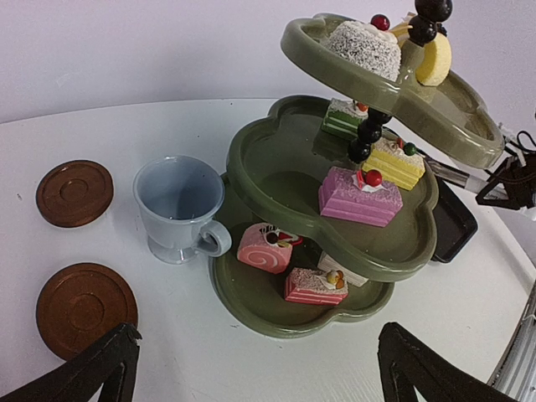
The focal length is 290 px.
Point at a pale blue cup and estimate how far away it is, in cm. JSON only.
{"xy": [179, 192], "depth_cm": 30.5}
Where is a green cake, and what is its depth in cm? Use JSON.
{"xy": [345, 115], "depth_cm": 30.5}
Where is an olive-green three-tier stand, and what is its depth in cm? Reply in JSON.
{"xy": [281, 155], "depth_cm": 27.2}
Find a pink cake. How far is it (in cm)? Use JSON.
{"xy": [343, 201], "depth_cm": 22.1}
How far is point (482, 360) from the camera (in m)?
0.301
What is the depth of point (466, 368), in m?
0.288
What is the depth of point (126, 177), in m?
0.369
